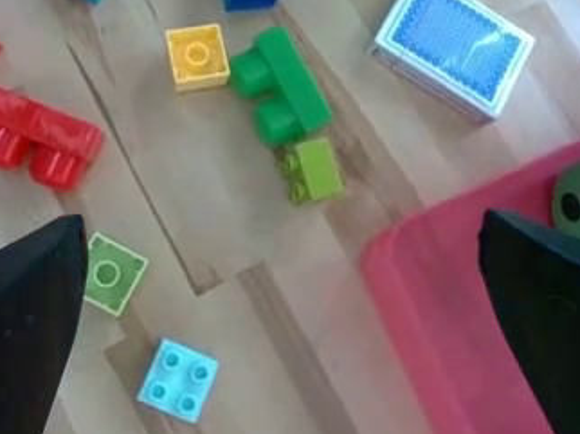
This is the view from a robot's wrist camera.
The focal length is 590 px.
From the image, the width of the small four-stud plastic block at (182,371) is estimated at 3.2 cm.
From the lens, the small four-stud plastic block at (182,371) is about 30.0 cm away.
